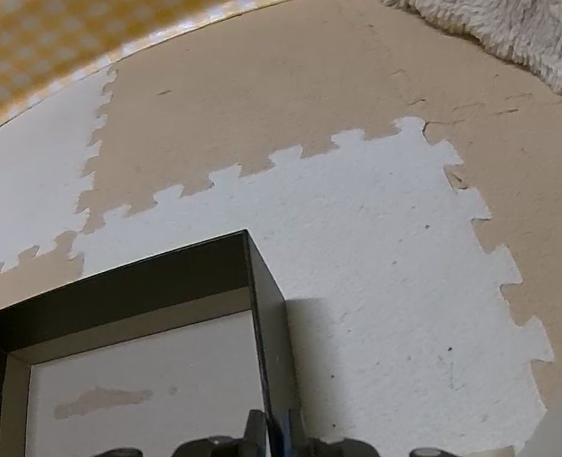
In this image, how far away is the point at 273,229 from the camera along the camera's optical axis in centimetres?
28.7

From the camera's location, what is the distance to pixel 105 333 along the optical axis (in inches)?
9.95

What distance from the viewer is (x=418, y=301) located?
232mm

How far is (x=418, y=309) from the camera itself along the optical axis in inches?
9.02

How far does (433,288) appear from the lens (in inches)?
9.20

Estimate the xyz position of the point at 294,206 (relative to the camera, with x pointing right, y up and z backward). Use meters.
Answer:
(0.009, 0.015, -0.295)

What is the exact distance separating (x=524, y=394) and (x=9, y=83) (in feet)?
2.150

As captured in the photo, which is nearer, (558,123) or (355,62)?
(558,123)

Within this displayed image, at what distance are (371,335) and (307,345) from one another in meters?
0.035

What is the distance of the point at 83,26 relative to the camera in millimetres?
473

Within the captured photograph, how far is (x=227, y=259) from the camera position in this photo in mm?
205

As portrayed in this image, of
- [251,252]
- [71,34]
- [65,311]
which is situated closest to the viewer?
[251,252]

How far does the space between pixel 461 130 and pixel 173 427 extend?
0.273 metres

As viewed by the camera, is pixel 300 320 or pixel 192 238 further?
pixel 192 238

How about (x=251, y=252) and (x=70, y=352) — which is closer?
(x=251, y=252)

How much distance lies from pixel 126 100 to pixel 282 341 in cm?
36.0

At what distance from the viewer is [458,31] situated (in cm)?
36.7

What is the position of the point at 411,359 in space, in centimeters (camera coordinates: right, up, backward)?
(6.7, -6.5, -21.3)

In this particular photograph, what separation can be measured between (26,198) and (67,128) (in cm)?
10.0

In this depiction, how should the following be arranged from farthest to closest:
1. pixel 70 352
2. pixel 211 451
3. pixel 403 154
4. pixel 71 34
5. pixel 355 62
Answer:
pixel 71 34 > pixel 355 62 > pixel 403 154 > pixel 70 352 > pixel 211 451

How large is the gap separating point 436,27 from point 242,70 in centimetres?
19.5

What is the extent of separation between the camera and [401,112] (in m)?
0.324

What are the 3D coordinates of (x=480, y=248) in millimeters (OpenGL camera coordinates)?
(116, -8, -241)
